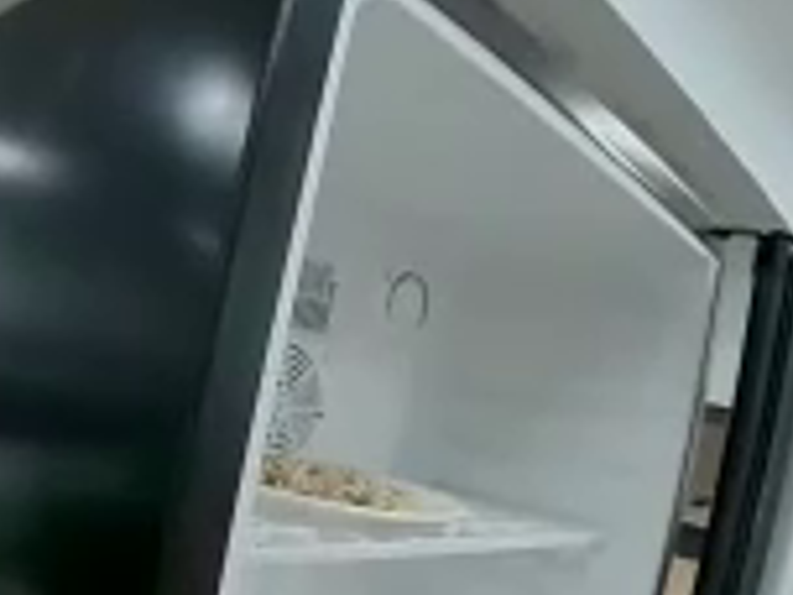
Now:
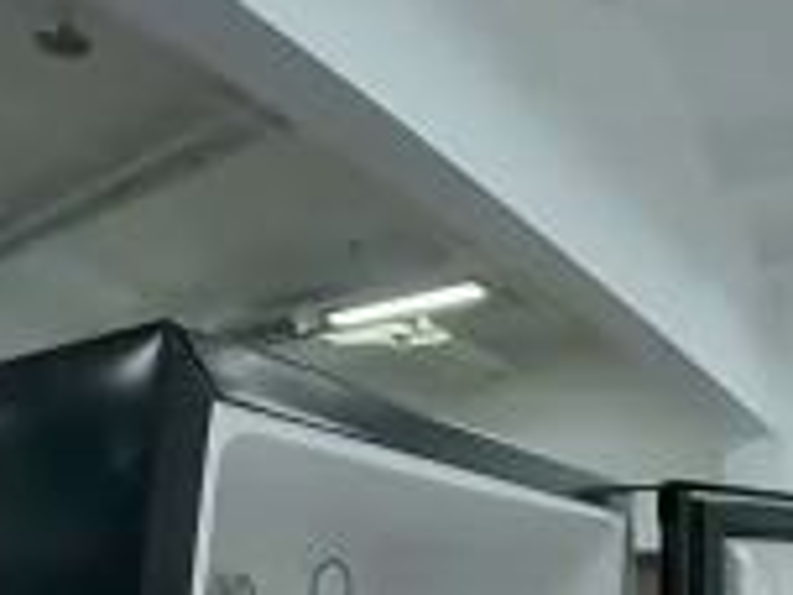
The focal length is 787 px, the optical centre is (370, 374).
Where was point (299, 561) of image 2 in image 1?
[379, 268]
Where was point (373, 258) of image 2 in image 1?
hidden
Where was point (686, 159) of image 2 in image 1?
out of view
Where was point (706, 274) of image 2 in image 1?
out of view
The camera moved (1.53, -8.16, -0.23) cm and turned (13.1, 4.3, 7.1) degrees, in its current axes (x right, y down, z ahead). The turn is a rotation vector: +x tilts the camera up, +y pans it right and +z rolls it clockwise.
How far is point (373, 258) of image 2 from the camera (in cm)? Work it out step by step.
In image 1: hidden, so can't triangulate
Estimated depth ≈ 492.3 cm
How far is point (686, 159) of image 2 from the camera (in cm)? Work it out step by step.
In image 1: out of view, so can't triangulate
Estimated depth ≈ 350.6 cm
